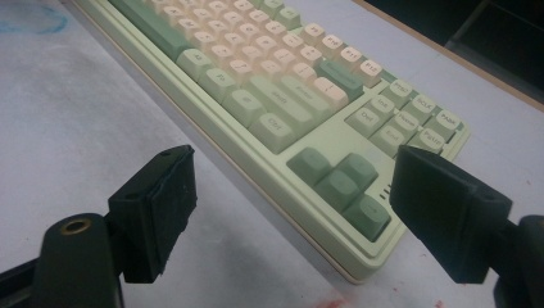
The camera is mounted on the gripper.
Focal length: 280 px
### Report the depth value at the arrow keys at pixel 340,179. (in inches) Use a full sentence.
The arrow keys at pixel 340,179 appears at a camera distance of 5.6 inches.

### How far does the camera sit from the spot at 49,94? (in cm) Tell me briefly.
The spot at 49,94 sits 16.5 centimetres from the camera.

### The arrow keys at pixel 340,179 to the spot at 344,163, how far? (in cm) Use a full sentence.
The spot at 344,163 lies at a distance from the arrow keys at pixel 340,179 of about 1.4 centimetres.

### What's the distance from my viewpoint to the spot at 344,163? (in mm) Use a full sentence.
Seen from the camera, the spot at 344,163 lies at a depth of 153 millimetres.

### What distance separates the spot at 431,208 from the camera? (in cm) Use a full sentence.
Relative to the camera, the spot at 431,208 sits at a depth of 8.0 centimetres.

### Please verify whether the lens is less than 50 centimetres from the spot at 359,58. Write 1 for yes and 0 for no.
1

